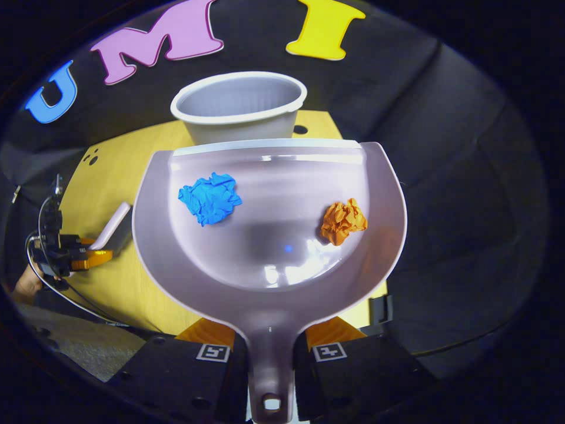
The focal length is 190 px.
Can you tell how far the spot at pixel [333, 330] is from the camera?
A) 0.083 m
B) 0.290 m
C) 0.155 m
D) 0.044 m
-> A)
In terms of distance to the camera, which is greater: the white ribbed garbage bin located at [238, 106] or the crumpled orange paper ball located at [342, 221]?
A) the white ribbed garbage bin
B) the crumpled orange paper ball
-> A)
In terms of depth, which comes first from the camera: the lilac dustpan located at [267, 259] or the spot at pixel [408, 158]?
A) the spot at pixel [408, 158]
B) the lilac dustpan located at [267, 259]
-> B)
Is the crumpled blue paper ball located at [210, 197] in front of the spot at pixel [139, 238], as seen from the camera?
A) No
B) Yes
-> A)
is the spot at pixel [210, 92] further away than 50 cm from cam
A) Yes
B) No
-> B)
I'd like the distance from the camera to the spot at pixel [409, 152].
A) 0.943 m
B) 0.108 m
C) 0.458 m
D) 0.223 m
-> C)
